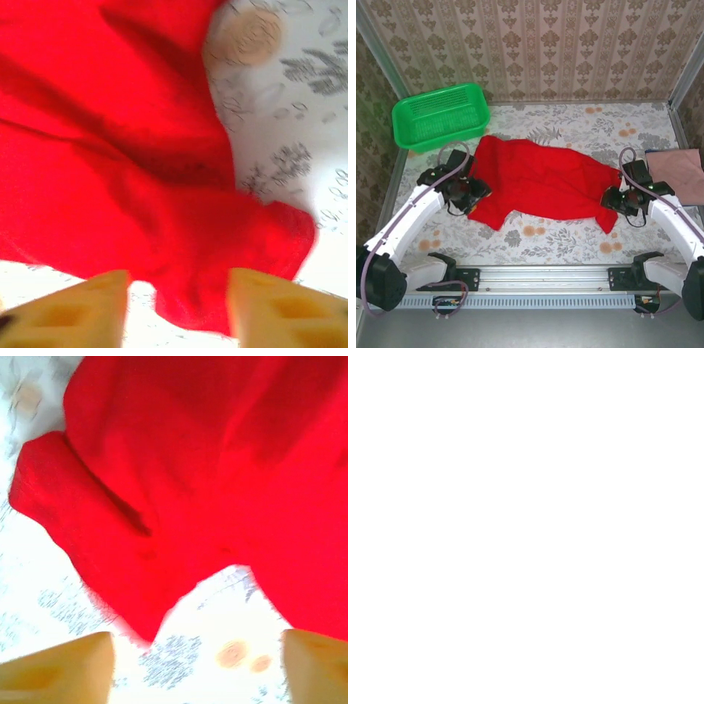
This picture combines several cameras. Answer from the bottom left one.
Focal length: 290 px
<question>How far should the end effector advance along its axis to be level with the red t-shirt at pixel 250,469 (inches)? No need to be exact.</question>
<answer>about 5 in</answer>
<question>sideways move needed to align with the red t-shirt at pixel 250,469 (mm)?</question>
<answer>37 mm right</answer>
